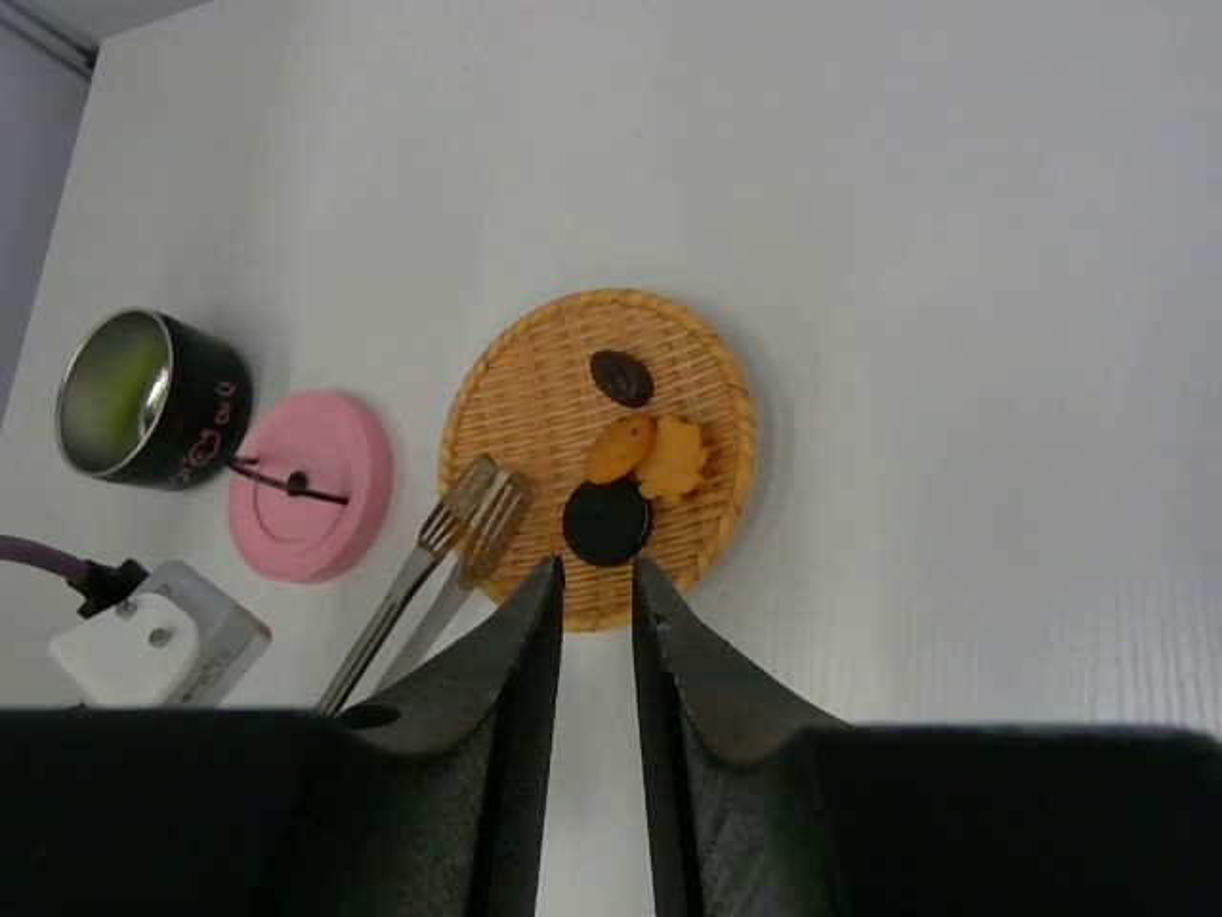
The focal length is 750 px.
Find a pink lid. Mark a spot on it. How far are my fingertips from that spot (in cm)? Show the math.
Where the fingertips would meet: pixel (592, 566), depth ≈ 14.9 cm
Pink lid: pixel (319, 434), depth ≈ 47.1 cm
Forward = object depth − fingertip depth = 47.1 − 14.9 = 32.2 cm
Right of the fingertips ≈ -18.0 cm
Down from the fingertips ≈ -3.9 cm
Straight-line distance = √(forward² + right² + down²) = √(32.2² + (-18.0)² + (-3.9)²) = 37.1 cm
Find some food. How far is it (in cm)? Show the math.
Position in the image: (625, 440)
Edges: (589, 479), (648, 419)
Size in the image = √((648 − 589)² + (479 − 419)²) = 84 px
True size ≈ 4.2 cm
Distance from the camera = focal length × true size ÷ size in the image = 750 × 4.2 ÷ 84 = 37.5 cm
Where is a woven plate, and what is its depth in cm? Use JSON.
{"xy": [527, 409], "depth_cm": 41.5}
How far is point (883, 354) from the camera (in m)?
0.352
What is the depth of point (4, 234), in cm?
72.7
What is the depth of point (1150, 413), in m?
0.301
